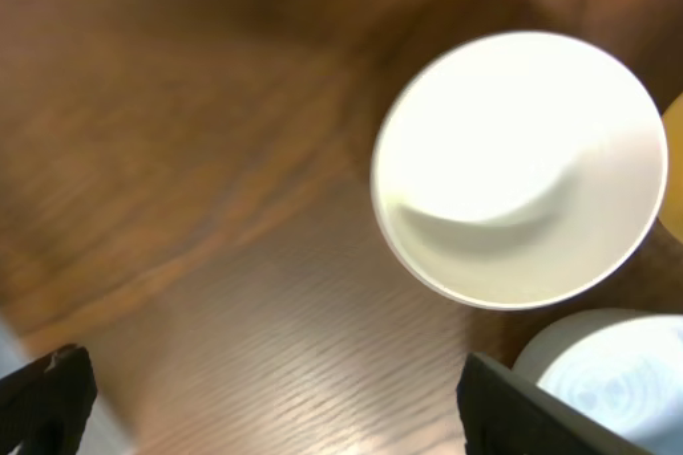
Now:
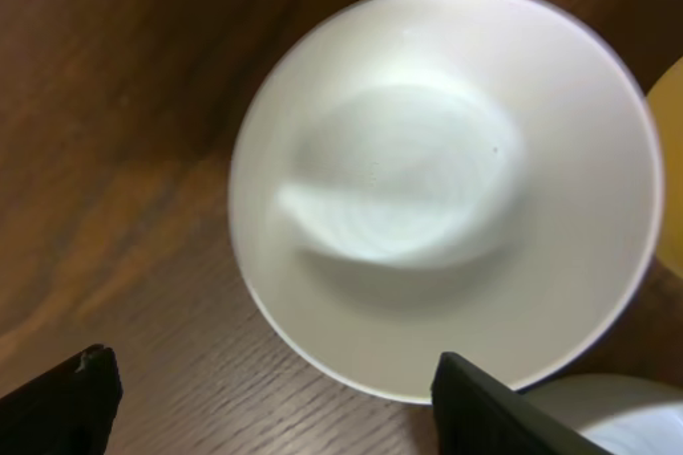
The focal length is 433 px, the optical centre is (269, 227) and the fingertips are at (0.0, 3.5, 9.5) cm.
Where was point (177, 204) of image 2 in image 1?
[314, 170]
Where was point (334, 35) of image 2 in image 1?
[445, 66]
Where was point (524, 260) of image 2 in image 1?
[564, 223]
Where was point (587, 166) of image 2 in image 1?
[618, 161]
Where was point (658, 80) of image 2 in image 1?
[676, 102]
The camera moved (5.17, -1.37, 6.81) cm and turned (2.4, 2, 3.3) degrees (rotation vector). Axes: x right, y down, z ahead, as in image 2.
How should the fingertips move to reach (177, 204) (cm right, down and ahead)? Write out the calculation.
Match in image 1: (314, 170)
Lens distortion: small
With the camera's turn undone = (314, 170) rotated by (-2.4, -2, -3.3) degrees = (296, 186)
Shift in x = 296 - 177 = 119 px
Pixels from centre = 296 - 269 = 27 px
Depth = (focal length * move right - pixels from centre * move ahead) / shift = (433 * 5.17 - 27 * 6.81) / 119 = (2238.61 - 183.87) / 119 = 2054.74 / 119 = 17.3 cm
Right of the camera = (x - centre x) * depth / focal length = (177 - 269) * 17.3 / 433 = -3.7 cm
Down from the camera = (y - centre y) * depth / focal length = (204 - 227) * 17.3 / 433 = -0.9 cm
From the fingertips = (right, down, depth) - fingertips = (-3.7, -0.9, 17.3) - (0.0, 3.5, 9.5) = (-3.7, -4.4, 7.8) cm
Between the fingers? no
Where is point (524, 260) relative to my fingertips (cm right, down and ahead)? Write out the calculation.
Match in image 1: (564, 223)
Lens distortion: small
With the camera's turn undone = (564, 223) rotated by (-2.4, -2, -3.3) degrees = (542, 225)
Shift in y = 225 - 260 = -35 px
Pixels from centre = 225 - 227 = -2 px
Depth = (focal length * move down - pixels from centre * move ahead) / shift = (433 * (-1.37) - (-2) * 6.81) / (-35) = (-593.21 - (-13.62)) / (-35) = -579.59 / (-35) = 16.6 cm
Right of the camera = (x - centre x) * depth / focal length = (524 - 269) * 16.6 / 433 = 9.8 cm
Down from the camera = (y - centre y) * depth / focal length = (260 - 227) * 16.6 / 433 = 1.3 cm
From the fingertips = (right, down, depth) - fingertips = (9.8, 1.3, 16.6) - (0.0, 3.5, 9.5) = (9.8, -2.2, 7.1) cm
Between the fingers? no
